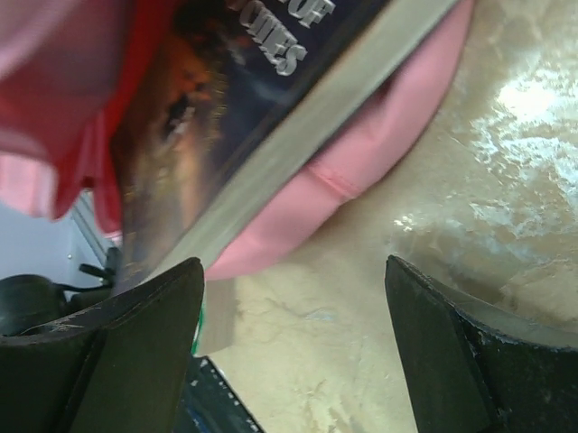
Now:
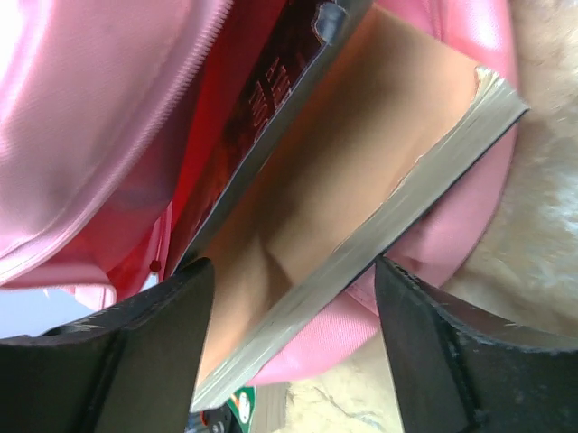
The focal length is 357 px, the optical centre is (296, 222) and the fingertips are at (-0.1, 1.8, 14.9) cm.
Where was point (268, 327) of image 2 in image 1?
[232, 196]
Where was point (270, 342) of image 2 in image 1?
[234, 216]
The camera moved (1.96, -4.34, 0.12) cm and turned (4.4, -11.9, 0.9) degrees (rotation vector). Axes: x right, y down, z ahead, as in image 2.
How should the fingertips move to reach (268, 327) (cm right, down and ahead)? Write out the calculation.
Match in image 1: (232, 196)
Lens distortion: small
Corrected for the turn = (232, 196) rotated by (-4.4, 11.9, -0.9) degrees = (307, 224)
Disparity in y = 224 - 327 = -103 px
Pixels from centre = 224 - 222 = 2 px
Depth = (focal length × move down - pixels from centre × move ahead) / disparity = (357 × (-4.34) - 2 × 0.12) / (-103) = (-1549.38 - 0.24) / (-103) = -1549.62 / (-103) = 15.0 cm
Right of the camera = (x - centre x) × depth / focal length = (268 - 296) × 15.0 / 357 = -1.2 cm
Down from the camera = (y - centre y) × depth / focal length = (327 - 222) × 15.0 / 357 = 4.4 cm
From the fingertips = (right, down, depth) - fingertips = (-1.2, 4.4, 15.0) - (-0.1, 1.8, 14.9) = (-1.1, 2.6, 0.1) cm
Between the fingers? maybe
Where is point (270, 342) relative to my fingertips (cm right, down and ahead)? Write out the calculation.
Match in image 1: (234, 216)
Lens distortion: small
Corrected for the turn = (234, 216) rotated by (-4.4, 11.9, -0.9) degrees = (309, 244)
Disparity in y = 244 - 342 = -98 px
Pixels from centre = 244 - 222 = 22 px
Depth = (focal length × move down - pixels from centre × move ahead) / disparity = (357 × (-4.34) - 22 × 0.12) / (-98) = (-1549.38 - 2.64) / (-98) = -1552.02 / (-98) = 15.8 cm
Right of the camera = (x - centre x) × depth / focal length = (270 - 296) × 15.8 / 357 = -1.2 cm
Down from the camera = (y - centre y) × depth / focal length = (342 - 222) × 15.8 / 357 = 5.3 cm
From the fingertips = (right, down, depth) - fingertips = (-1.2, 5.3, 15.8) - (-0.1, 1.8, 14.9) = (-1.1, 3.5, 0.9) cm
Between the fingers? no
